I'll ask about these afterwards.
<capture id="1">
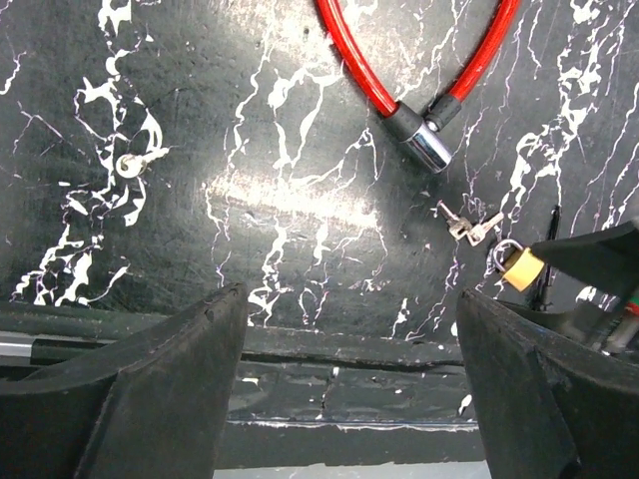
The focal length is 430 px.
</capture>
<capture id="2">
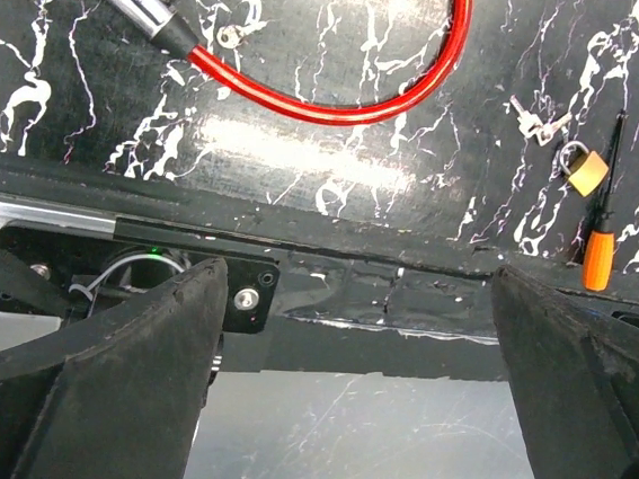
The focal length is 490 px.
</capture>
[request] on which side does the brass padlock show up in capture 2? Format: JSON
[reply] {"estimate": "right"}
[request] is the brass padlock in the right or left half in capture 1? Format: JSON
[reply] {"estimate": "right"}
